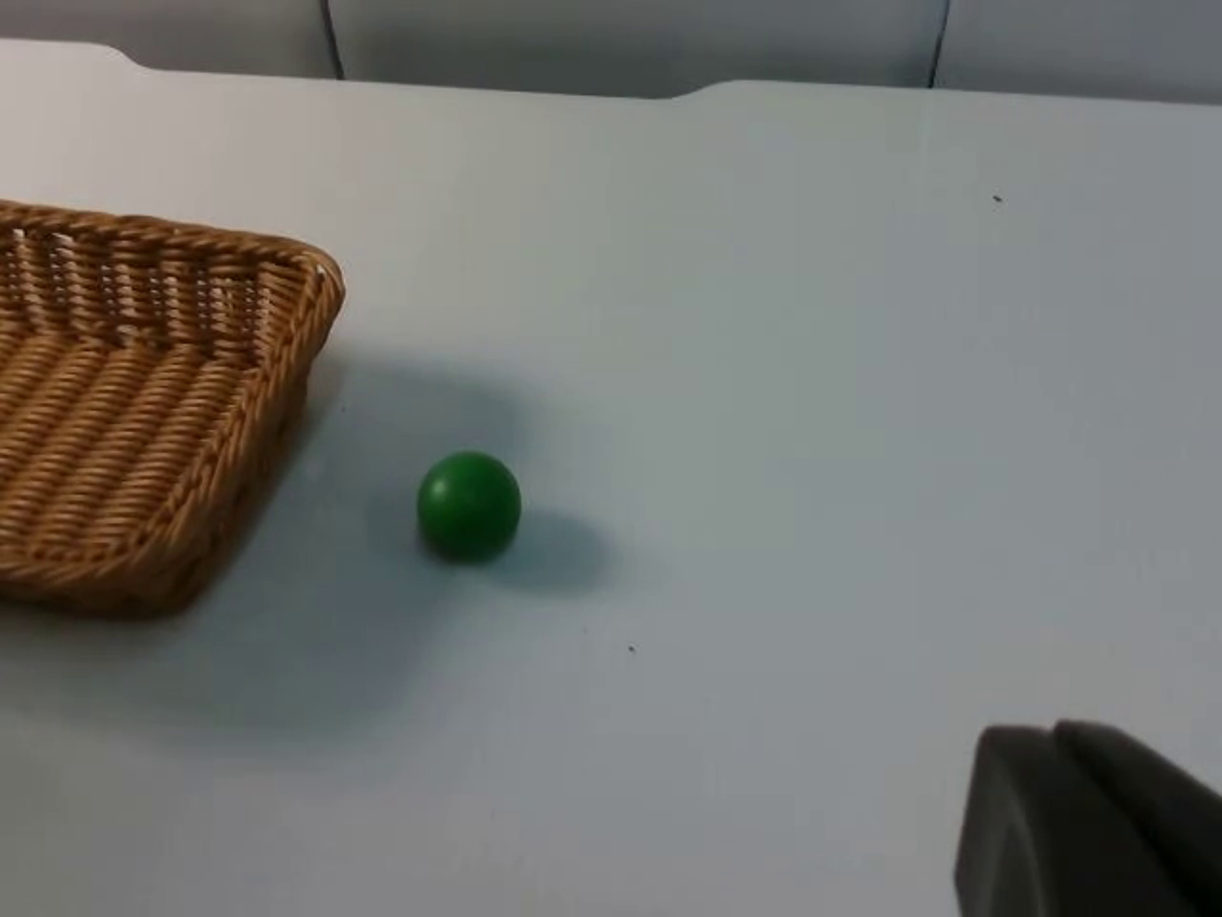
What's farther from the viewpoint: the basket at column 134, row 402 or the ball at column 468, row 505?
basket
